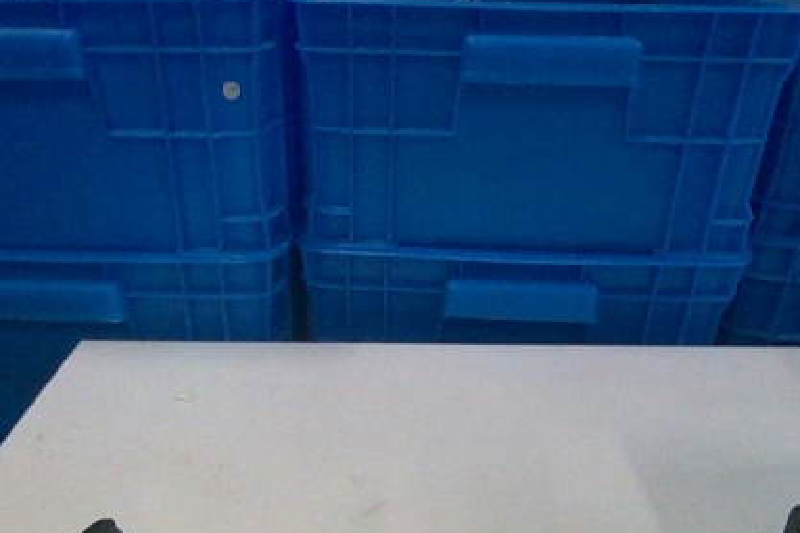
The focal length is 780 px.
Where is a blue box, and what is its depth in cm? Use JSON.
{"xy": [584, 112], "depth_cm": 48.6}
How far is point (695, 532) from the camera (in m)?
0.37
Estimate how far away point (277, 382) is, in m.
0.49
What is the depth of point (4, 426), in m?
0.58
